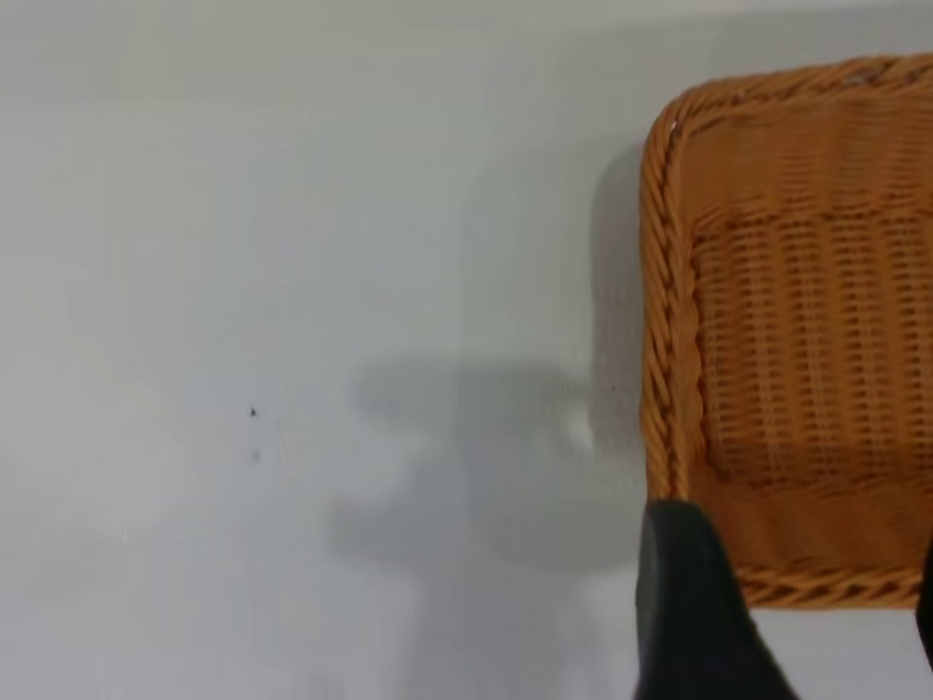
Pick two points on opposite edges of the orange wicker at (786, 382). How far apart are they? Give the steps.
Actual size: about 20.3 cm
Edge pixels: (786, 72), (786, 605)
Apparent size = 605 - 72 = 533 px
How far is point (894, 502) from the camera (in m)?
0.394
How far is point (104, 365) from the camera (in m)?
0.434
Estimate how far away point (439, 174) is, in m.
0.435
